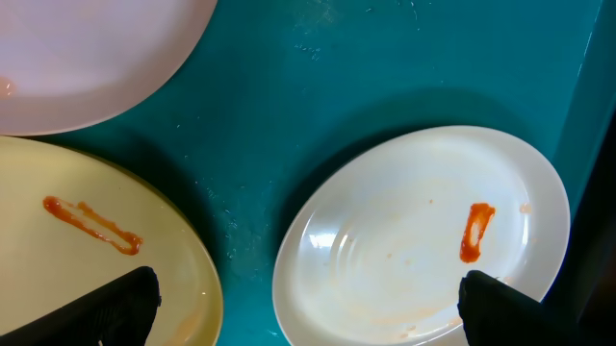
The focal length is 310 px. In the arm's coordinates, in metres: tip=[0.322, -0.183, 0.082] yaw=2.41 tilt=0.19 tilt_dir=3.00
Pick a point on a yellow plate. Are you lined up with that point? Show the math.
Yellow plate: at (59, 263)
Going straight down, the gripper lands at: (284, 181)
Gap right in the image ≈ -0.125 m
Gap up in the image ≈ -0.041 m
Image right, in the arm's axes = (cos(yaw), sin(yaw)) = (cos(2.41), sin(2.41)) = (-0.744, 0.668)
Image up, in the arm's axes = (-sin(yaw), cos(yaw)) = (-0.668, -0.744)
Move = gap right × image right + gap up × image up = -0.125 × (-0.744, 0.668) + (-0.041) × (-0.668, -0.744) = (0.120, -0.053) m
Target = tip + move = (0.322, -0.183) + (0.120, -0.053) = (0.442, -0.236) m
Length of the move = √(0.120² + (-0.053)²) = 0.131 m
Lined up (within 0.02 m)? 0.131 ≥ 0.02, so no
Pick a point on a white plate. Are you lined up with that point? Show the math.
White plate: at (371, 270)
Going straight down, the gripper lands at: (284, 181)
Gap right in the image ≈ 0.055 m
Gap up in the image ≈ -0.064 m
Image right, in the arm's axes = (cos(yaw), sin(yaw)) = (cos(2.41), sin(2.41)) = (-0.744, 0.668)
Image up, in the arm's axes = (-sin(yaw), cos(yaw)) = (-0.668, -0.744)
Move = gap right × image right + gap up × image up = 0.055 × (-0.744, 0.668) + (-0.064) × (-0.668, -0.744) = (0.002, 0.084) m
Target = tip + move = (0.322, -0.183) + (0.002, 0.084) = (0.324, -0.099) m
Length of the move = √(0.002² + 0.084²) = 0.084 m
Lined up (within 0.02 m)? 0.084 ≥ 0.02, so no
